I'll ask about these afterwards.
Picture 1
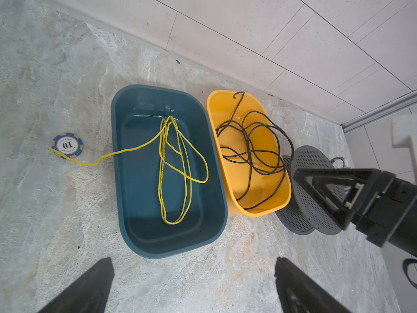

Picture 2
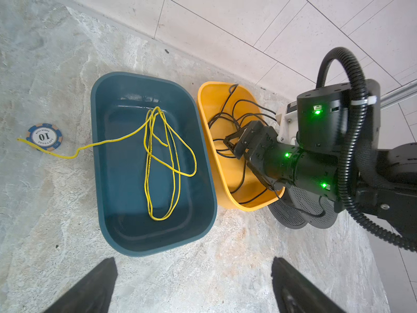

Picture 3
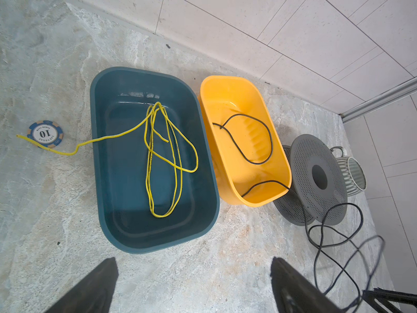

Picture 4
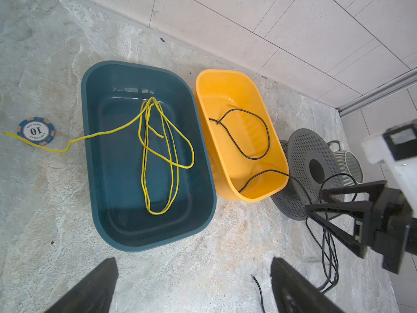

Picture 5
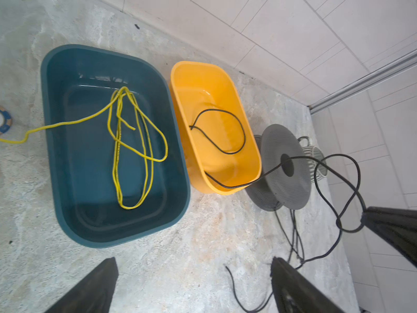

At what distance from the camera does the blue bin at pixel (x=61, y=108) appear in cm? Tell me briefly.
Approximately 23.4 cm.
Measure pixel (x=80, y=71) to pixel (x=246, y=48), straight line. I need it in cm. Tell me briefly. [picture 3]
~39.4 cm
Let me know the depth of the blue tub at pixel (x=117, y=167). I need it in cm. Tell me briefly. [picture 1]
Maybe 21.6 cm.
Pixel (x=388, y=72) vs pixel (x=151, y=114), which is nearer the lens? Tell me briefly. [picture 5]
Pixel (x=151, y=114) is closest.
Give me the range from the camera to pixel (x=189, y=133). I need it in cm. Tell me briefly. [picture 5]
Its depth is about 28.9 cm.
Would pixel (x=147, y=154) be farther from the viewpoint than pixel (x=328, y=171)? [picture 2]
yes
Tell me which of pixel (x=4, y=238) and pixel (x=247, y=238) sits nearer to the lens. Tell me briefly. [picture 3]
Closer: pixel (x=4, y=238)
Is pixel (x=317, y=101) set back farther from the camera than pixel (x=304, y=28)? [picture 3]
yes
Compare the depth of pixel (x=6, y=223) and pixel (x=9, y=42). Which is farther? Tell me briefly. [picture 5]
Pixel (x=9, y=42) is deeper.
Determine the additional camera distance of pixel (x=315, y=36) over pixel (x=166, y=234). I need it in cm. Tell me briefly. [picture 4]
Around 25.8 cm, I think.
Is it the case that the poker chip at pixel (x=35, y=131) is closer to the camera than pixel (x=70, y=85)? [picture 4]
yes
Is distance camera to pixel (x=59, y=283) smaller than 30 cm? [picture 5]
yes
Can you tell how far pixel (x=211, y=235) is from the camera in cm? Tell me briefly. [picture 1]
Pixel (x=211, y=235) sits about 26.0 cm away.
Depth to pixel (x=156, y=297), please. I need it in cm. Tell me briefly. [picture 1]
Close to 24.6 cm.
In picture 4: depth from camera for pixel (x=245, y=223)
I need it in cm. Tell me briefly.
I'd say 35.7 cm.
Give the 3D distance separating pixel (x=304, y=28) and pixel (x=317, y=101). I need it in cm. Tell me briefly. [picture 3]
Straight line: 32.3 cm.
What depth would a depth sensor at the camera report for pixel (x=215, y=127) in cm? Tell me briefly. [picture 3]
Close to 39.4 cm.
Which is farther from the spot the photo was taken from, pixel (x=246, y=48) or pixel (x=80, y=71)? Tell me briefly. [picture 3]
Pixel (x=246, y=48), by depth.
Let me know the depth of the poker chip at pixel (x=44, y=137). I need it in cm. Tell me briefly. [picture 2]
Maybe 22.9 cm.
